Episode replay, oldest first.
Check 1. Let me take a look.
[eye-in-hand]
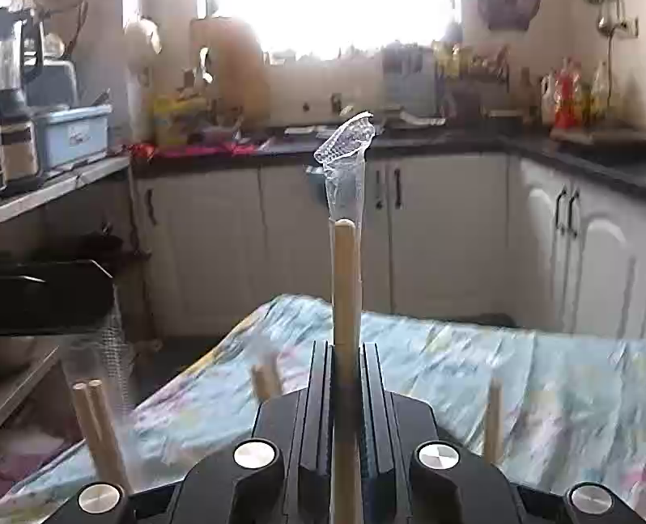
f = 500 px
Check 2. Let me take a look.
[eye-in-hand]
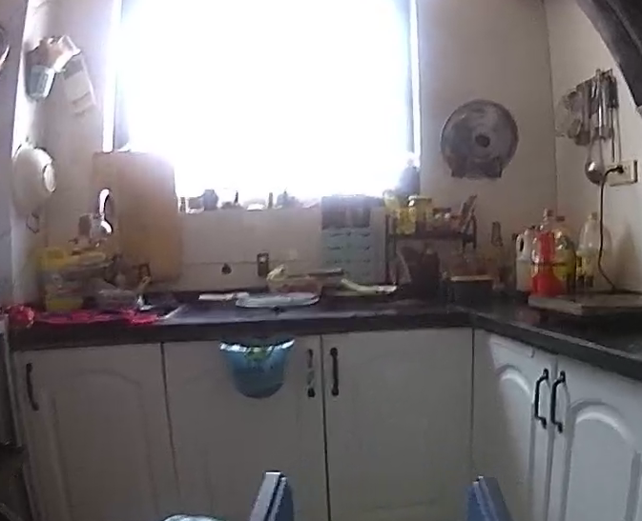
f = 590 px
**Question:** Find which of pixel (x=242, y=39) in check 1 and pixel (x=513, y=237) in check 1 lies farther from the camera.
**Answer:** Checking pixel (x=242, y=39) in check 1 against pixel (x=513, y=237) in check 1, the farther from the camera turns out to be pixel (x=242, y=39) in check 1.

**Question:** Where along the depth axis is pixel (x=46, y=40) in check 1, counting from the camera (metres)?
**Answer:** In camera coordinates, pixel (x=46, y=40) in check 1 has a depth of 1.3 m.

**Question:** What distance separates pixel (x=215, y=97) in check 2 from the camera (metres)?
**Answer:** The depth at pixel (x=215, y=97) in check 2 is 2.1 m.

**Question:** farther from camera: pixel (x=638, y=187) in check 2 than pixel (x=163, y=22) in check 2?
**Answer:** no

